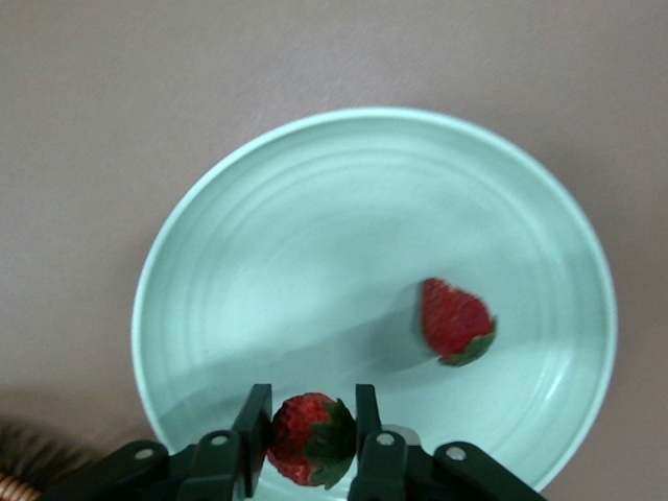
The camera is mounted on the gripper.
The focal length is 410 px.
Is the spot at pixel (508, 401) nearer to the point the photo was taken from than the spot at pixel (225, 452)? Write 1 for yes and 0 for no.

0

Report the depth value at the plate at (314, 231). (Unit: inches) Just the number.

6.9

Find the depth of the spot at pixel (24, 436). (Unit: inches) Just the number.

7.9

